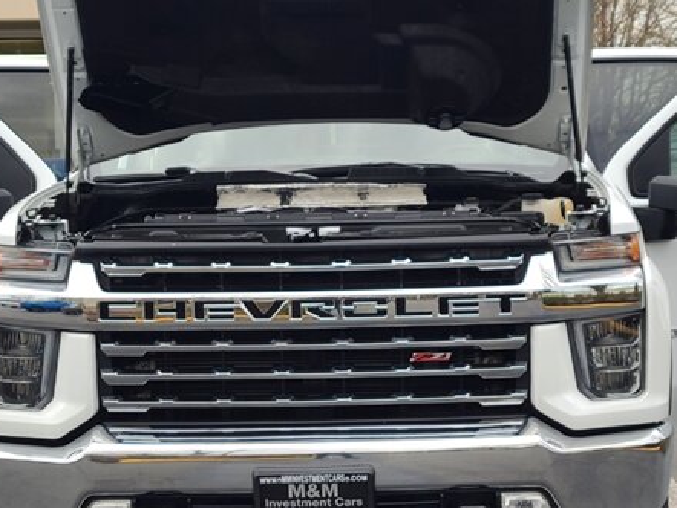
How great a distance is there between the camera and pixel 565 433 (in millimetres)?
4168

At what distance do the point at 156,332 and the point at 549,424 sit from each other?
3.67 feet

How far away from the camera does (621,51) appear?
7142mm

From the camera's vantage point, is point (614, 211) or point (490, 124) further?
point (490, 124)

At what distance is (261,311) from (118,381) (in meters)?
0.44

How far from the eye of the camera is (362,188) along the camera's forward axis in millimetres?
5197

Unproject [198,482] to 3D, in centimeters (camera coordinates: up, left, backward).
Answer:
(-62, 38, -411)

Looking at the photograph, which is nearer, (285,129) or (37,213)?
(37,213)

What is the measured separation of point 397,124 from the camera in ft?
18.4

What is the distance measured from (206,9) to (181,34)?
0.13 m

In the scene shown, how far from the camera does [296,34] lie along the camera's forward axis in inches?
210

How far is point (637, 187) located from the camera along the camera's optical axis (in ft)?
19.1

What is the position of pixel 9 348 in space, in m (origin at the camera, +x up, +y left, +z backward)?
(-0.27, 0.93, -4.26)

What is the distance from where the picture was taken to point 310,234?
4268 millimetres

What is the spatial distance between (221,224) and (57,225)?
50cm

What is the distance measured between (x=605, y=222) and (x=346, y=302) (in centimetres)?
80

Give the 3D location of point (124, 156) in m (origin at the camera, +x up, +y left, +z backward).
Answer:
(0.36, 0.79, -5.60)

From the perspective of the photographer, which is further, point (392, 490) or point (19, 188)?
point (19, 188)

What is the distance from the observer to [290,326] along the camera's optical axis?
4.18 m

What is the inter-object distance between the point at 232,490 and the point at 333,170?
1642 millimetres

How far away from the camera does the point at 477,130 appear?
5.52 meters
